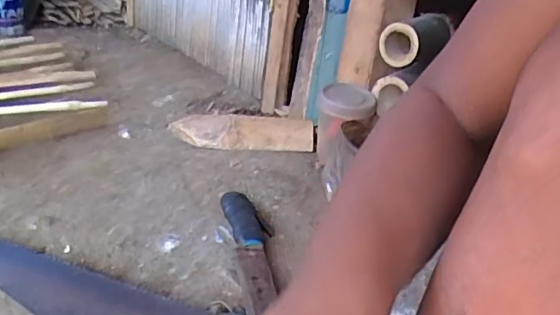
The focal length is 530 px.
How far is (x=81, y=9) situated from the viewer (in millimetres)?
1850

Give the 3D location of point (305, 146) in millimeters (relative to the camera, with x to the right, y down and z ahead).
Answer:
(53, -22, 1077)

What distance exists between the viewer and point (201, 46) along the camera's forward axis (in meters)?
1.571

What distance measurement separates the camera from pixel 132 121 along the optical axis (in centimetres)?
114.6

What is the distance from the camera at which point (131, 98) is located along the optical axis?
1.255 meters

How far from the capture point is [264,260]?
759 mm

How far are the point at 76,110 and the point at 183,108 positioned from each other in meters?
0.296

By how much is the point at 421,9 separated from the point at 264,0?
35.6 centimetres

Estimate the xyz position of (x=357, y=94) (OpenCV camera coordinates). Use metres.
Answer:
(0.147, -0.118, 1.000)

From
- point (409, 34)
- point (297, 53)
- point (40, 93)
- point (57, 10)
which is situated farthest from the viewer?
point (57, 10)

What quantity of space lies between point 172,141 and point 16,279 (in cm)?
46.2

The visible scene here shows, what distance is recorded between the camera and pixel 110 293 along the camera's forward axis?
0.647 m

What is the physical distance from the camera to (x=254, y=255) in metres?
0.760

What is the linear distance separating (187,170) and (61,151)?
0.251m

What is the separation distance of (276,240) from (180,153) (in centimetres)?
30.6

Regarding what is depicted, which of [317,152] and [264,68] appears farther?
[264,68]

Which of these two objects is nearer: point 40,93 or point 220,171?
point 220,171

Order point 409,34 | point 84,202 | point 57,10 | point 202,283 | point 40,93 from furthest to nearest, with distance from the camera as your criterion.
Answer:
1. point 57,10
2. point 40,93
3. point 409,34
4. point 84,202
5. point 202,283

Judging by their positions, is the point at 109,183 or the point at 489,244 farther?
the point at 109,183

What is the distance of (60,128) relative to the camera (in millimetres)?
1034

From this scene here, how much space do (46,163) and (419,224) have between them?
0.825 m

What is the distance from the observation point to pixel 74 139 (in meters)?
1.049

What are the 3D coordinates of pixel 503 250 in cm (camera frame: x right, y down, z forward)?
(9.2, 3.8, 21.8)
